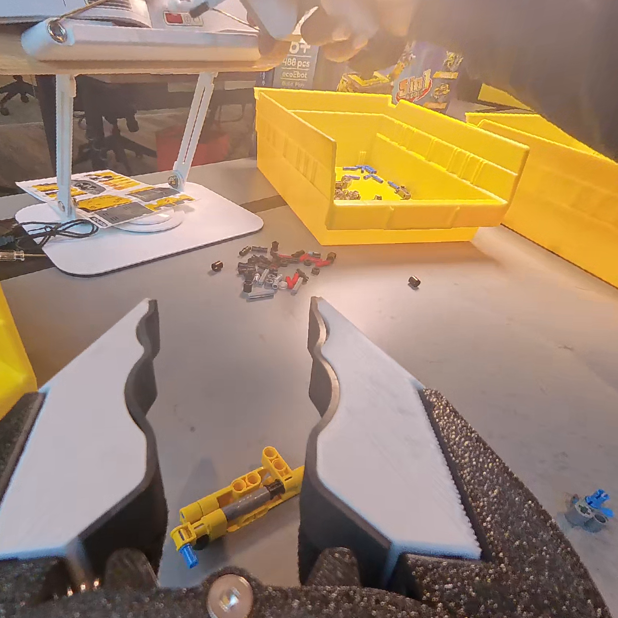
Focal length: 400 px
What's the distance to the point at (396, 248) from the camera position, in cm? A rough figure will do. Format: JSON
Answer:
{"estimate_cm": 46}
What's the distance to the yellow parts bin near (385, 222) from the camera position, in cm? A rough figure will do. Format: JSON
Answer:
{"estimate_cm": 43}
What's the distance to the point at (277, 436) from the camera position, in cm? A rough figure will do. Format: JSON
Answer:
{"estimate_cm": 22}
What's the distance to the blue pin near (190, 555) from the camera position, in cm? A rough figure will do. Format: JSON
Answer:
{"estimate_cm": 15}
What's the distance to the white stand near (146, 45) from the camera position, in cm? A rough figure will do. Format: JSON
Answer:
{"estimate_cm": 29}
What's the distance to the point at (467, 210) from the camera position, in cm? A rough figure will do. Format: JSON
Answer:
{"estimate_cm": 46}
